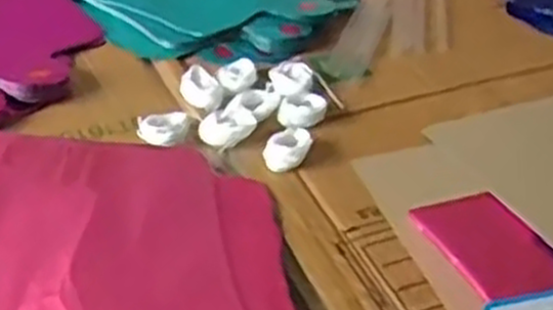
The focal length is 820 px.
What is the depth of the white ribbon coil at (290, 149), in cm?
47.0
